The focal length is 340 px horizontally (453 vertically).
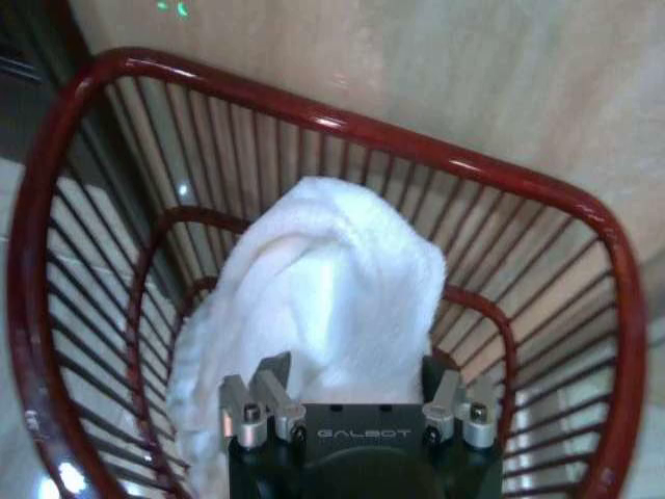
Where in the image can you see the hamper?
(353, 129)

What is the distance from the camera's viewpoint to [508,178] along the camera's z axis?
0.843 ft

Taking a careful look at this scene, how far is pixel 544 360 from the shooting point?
346 mm

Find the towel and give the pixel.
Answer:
[323,282]

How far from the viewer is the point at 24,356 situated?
0.578 ft

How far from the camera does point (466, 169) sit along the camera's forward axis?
0.251 m
